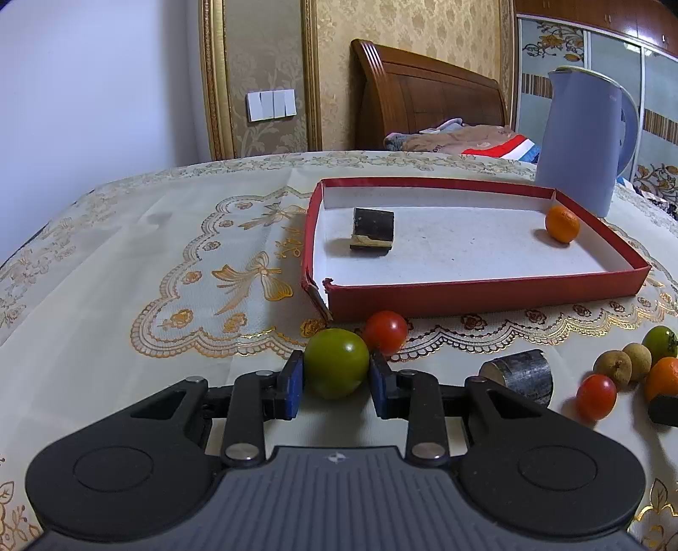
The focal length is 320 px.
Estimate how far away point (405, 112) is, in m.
1.210
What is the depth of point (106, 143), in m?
0.623
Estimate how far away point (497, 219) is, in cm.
32.8
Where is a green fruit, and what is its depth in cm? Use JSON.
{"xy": [335, 354], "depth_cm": 13.5}
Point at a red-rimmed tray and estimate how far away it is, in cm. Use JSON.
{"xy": [471, 246], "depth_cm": 28.1}
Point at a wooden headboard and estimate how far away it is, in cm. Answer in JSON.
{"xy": [413, 92], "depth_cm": 123.5}
